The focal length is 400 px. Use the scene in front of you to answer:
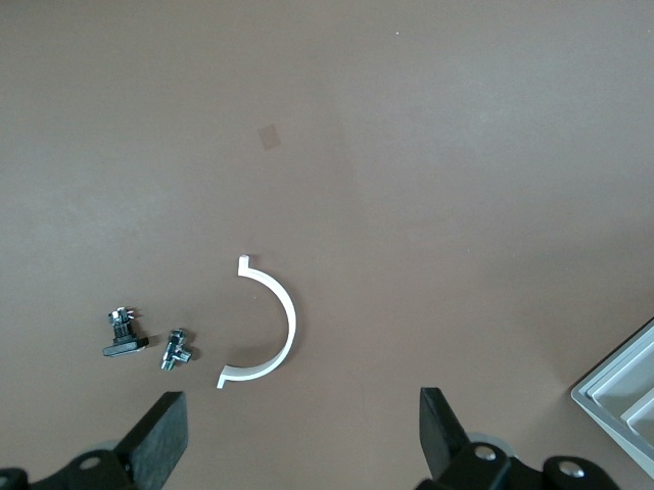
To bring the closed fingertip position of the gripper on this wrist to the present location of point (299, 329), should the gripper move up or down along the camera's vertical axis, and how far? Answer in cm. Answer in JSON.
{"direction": "down", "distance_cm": 5.2}

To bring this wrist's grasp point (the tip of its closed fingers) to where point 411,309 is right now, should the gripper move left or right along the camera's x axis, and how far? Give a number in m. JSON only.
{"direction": "right", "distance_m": 0.125}

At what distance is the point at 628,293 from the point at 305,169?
0.484m

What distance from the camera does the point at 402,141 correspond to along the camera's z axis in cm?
52.9

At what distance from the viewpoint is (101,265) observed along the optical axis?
562mm

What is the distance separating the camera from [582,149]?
1.723 feet

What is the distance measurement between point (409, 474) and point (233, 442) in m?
0.270

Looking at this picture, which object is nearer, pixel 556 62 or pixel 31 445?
pixel 556 62

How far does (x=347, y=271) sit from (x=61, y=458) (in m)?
0.527

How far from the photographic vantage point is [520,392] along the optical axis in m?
0.573

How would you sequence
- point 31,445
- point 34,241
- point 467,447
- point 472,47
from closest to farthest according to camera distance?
point 467,447
point 472,47
point 34,241
point 31,445

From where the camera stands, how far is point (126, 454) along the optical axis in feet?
0.371

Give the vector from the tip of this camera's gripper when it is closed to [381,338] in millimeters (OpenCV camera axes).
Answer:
(84, 65, 403)

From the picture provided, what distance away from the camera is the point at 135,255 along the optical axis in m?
0.559

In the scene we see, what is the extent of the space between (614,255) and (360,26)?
46.5cm

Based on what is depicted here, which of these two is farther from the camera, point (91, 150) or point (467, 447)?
point (91, 150)

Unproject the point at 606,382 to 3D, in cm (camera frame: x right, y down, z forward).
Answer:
(38.2, 18.4, 54.3)

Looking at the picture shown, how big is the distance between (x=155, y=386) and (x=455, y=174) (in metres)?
0.528

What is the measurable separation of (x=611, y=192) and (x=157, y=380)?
2.278 ft

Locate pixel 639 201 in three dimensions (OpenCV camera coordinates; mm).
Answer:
(419, -65, 533)

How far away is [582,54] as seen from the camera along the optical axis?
1.671 feet

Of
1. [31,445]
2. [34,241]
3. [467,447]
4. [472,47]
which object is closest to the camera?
[467,447]

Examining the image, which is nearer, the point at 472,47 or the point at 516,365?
the point at 472,47

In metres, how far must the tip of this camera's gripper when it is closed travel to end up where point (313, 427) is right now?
0.470

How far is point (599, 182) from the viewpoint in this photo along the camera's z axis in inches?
20.88

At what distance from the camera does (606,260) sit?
21.44 inches

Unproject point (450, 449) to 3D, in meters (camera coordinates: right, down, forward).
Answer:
(0.034, 0.057, 0.113)
